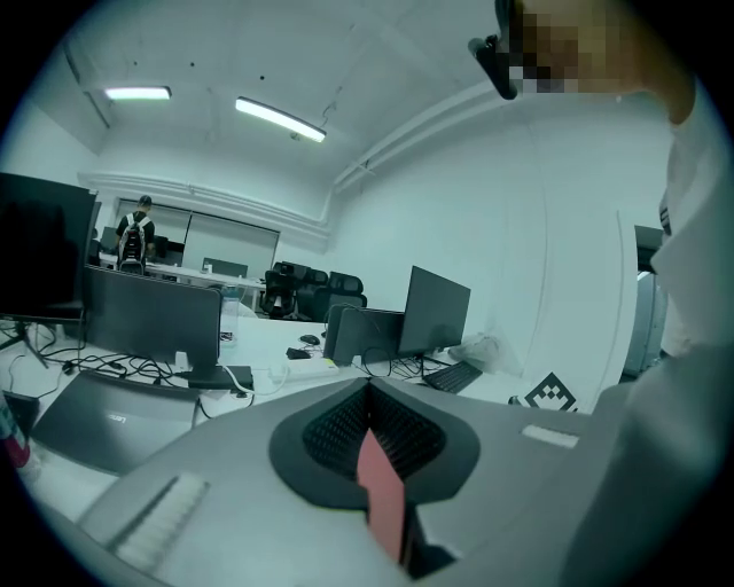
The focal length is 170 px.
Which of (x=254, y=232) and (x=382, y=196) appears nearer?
(x=382, y=196)

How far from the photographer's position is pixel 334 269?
321.3 cm

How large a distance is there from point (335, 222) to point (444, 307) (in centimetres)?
328.3

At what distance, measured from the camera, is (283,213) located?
8.627ft

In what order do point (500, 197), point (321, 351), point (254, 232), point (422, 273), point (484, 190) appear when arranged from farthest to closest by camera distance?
point (254, 232)
point (484, 190)
point (500, 197)
point (321, 351)
point (422, 273)

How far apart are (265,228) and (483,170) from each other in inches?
140.66

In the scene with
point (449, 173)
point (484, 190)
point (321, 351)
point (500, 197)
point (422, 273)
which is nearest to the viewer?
point (422, 273)

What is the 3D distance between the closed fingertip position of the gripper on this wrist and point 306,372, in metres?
0.52

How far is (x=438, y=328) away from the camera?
0.80 m

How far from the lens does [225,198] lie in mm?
2146

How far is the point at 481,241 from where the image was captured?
1191mm

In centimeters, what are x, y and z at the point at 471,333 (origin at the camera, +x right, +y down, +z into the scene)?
(79.7, 31.3, 115.5)

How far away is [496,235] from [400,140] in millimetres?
1714

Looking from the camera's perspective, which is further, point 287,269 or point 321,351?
point 287,269

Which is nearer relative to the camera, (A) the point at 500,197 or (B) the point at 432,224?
(A) the point at 500,197

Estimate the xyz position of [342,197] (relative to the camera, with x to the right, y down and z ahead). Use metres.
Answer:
(-0.499, -2.035, 3.459)

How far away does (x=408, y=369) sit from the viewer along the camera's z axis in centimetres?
75.9

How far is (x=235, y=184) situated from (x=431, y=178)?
3190 millimetres

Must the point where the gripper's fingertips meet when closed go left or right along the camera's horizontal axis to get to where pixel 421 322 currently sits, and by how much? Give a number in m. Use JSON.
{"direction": "right", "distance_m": 0.230}

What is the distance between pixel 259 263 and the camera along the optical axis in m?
3.12

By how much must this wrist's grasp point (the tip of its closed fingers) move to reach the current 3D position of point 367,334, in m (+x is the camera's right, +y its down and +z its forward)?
(0.001, 0.123, 0.587)

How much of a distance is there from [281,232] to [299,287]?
5.875ft

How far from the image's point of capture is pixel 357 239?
9.021ft

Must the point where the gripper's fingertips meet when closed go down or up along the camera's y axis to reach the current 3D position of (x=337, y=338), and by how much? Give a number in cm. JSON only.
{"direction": "down", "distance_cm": 12.3}

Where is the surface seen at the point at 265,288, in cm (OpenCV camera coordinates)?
(-158.2, -4.9, 251.7)

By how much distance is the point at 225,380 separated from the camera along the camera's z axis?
0.37 m

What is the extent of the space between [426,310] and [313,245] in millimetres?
3263
